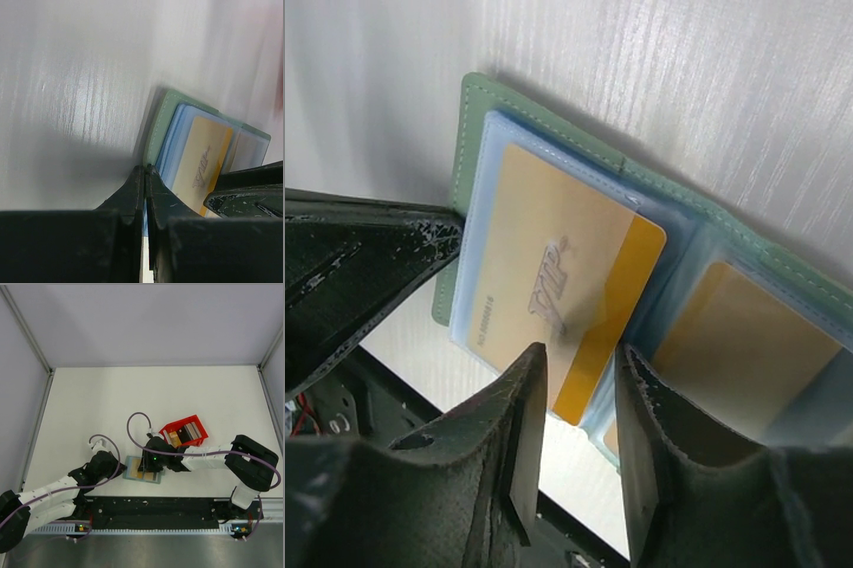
Prompt: lateral delta fingertips to the yellow card located at [557, 284]
Give it in centimeters.
Response: 0.7 cm left

Prompt: lateral delta fingertips to the wallet located at [466, 131]
Give it in centimeters.
Response: 3.8 cm left

Prompt: Measured only along the gripper's pointing direction, how far away from the fingertips is the yellow card located at [557, 284]? Give it in centimeters.
Response: about 1.4 cm

Prompt: How far back from the lens is the wallet located at [466, 131]? Give it in centimeters.
Response: about 15.3 cm

